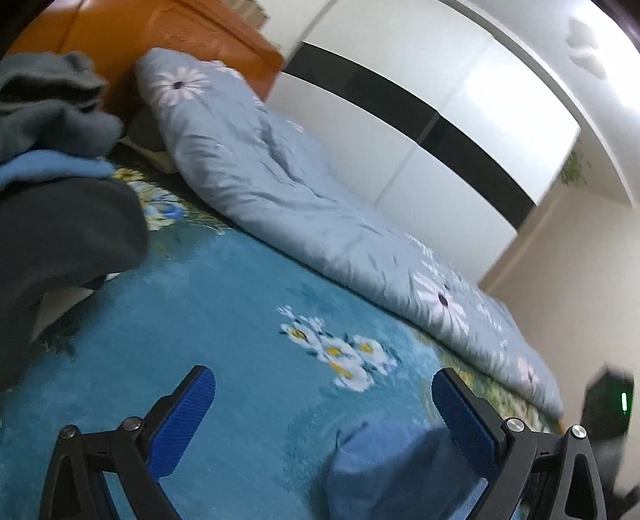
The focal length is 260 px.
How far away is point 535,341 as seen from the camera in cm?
175.9

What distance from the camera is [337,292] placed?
21.89 inches

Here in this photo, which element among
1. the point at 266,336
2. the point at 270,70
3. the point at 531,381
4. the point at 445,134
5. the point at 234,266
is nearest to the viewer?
the point at 266,336

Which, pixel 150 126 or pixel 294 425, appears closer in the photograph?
pixel 294 425

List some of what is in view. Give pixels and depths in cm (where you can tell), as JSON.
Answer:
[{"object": "blue garment", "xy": [385, 473]}, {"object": "white wardrobe", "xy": [425, 116], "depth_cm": 145.6}, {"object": "bedspread", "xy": [230, 297], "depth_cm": 37.9}]

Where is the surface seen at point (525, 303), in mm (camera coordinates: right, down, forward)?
(2139, 380, 2146)

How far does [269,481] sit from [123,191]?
29.5 centimetres

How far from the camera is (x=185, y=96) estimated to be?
499 mm

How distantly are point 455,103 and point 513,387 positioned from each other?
165.6 cm

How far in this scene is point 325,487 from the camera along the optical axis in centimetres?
19.2

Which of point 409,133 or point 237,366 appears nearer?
point 237,366

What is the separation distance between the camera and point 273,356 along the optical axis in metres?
0.327

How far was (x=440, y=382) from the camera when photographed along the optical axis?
9.4cm

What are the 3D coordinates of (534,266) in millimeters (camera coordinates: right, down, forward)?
(2358, -11, 2243)

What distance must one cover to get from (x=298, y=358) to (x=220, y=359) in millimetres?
113

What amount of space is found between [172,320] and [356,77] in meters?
1.773

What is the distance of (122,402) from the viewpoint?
6.61 inches

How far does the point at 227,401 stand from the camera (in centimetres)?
23.6
